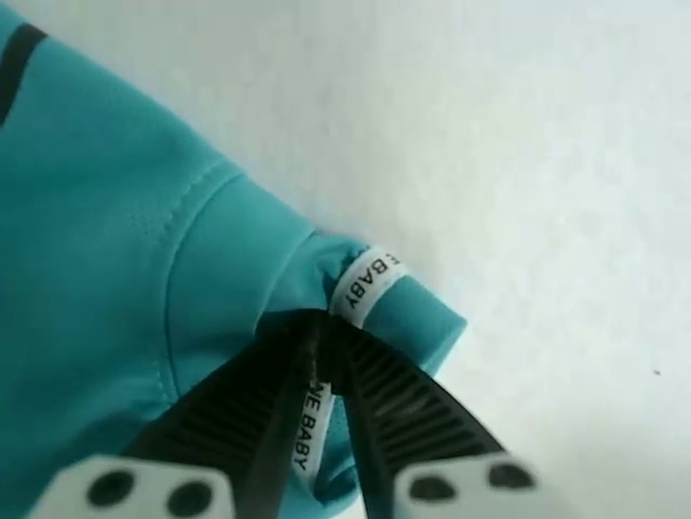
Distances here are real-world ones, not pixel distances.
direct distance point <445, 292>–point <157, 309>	6.9 cm
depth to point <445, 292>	12.4 cm
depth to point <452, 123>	11.4 cm
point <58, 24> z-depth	10.1 cm
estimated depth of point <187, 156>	10.6 cm
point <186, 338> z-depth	11.2 cm
